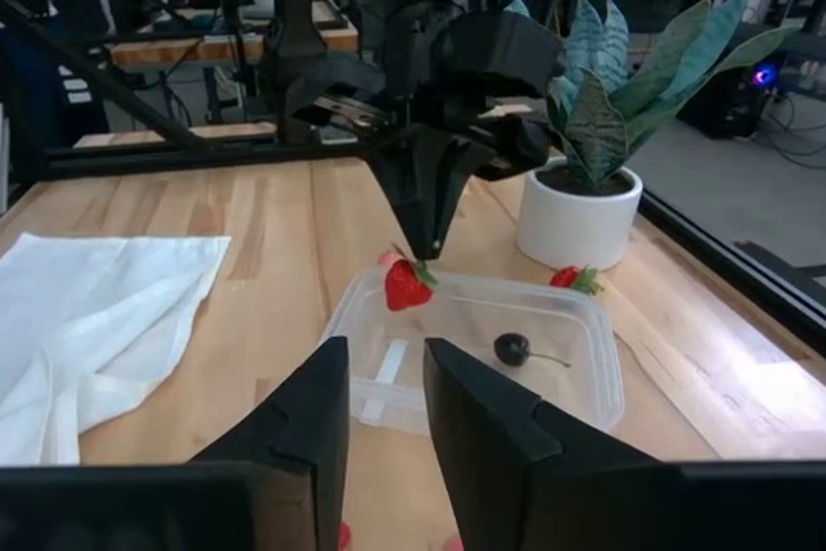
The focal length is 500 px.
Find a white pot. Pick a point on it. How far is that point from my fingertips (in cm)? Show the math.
Where the fingertips would meet: pixel (399, 359), depth ≈ 10.9 cm
White pot: pixel (575, 218), depth ≈ 42.8 cm
Ahead = object depth - fingertip depth = 42.8 - 10.9 = 31.9 cm
Right of the fingertips ≈ 18.3 cm
Down from the fingertips ≈ -6.7 cm
Total distance = √(ahead² + right² + down²) = √(31.9² + 18.3² + (-6.7)²) = 37.4 cm
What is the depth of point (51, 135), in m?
0.713
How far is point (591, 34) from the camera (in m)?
0.428
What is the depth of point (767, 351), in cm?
36.2
